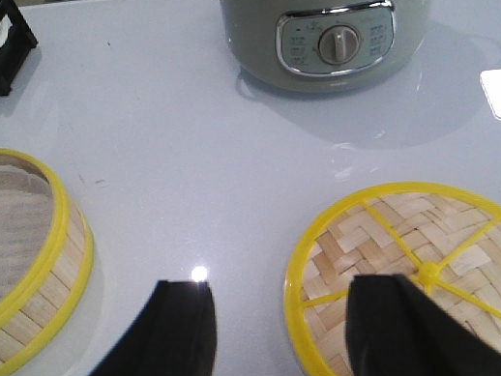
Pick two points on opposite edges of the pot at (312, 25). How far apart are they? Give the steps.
Actual span ≈ 22.2 cm
Edges: (224, 27), (425, 27)
Apparent span = 425 − 224 = 201 px
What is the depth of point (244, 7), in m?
0.49
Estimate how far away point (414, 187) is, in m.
0.44
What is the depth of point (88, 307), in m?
0.42
